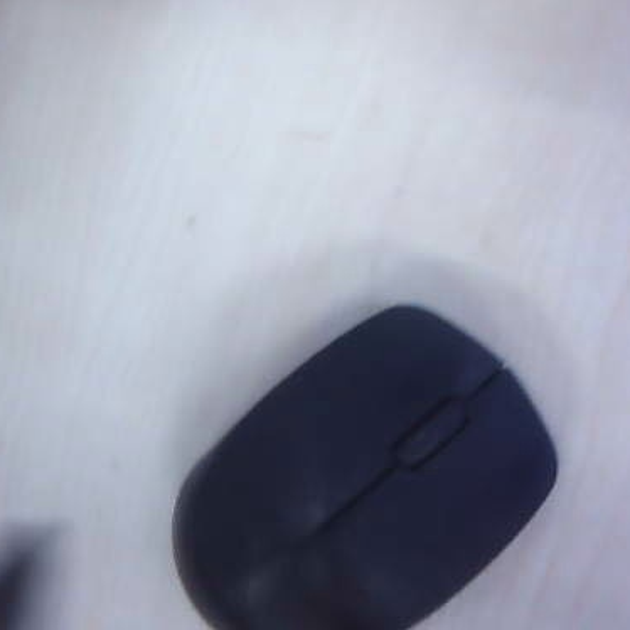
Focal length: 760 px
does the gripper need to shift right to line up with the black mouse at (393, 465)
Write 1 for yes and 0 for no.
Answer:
1
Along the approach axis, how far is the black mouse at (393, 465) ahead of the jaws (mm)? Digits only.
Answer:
58
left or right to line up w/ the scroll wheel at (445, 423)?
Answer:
right
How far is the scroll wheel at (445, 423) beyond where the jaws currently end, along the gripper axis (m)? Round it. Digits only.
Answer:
0.06
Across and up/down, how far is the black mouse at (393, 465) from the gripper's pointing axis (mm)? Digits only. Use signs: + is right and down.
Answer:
43, 48
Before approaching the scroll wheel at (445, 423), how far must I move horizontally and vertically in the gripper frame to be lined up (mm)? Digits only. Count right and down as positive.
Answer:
55, 41
